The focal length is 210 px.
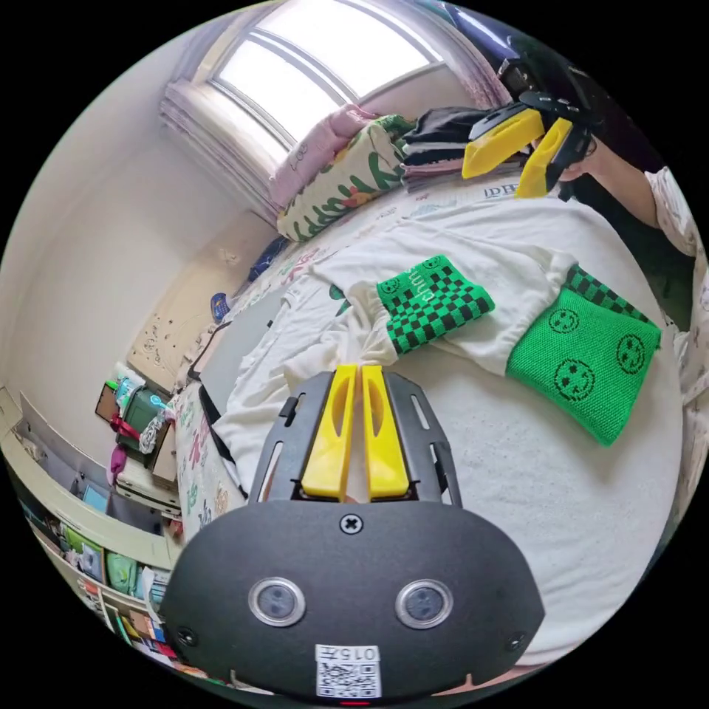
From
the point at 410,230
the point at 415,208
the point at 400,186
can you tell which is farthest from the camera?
the point at 400,186

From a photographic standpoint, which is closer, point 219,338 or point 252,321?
point 252,321

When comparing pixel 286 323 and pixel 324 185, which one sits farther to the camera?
pixel 324 185

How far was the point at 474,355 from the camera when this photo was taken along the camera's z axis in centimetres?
16.4

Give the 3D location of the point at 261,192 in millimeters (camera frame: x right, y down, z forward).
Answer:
(-1066, -1857, 1663)

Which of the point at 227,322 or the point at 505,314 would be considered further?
the point at 227,322

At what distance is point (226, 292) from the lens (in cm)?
205.8

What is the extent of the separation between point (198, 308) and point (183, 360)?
24.65 inches

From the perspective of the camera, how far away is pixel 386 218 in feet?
1.900

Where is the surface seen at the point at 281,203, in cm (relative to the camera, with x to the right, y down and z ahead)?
(-62.5, -129.2, 132.9)

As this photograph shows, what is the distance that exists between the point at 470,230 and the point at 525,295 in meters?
0.198

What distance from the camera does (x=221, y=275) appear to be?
201.5 centimetres

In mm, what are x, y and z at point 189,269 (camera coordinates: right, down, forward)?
(-1943, -1067, 1765)

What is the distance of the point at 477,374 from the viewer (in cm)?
16.7

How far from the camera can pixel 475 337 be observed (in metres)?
0.172

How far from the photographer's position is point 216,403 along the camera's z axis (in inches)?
23.18

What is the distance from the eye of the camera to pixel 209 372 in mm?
965

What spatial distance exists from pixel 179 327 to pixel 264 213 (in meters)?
1.676

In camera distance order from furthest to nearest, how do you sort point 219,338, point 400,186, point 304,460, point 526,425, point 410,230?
point 219,338
point 400,186
point 410,230
point 526,425
point 304,460

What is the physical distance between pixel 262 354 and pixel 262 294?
0.829 m

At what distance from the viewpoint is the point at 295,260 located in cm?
111.3

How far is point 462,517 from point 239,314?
5.035 feet

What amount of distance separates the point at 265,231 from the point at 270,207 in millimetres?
504
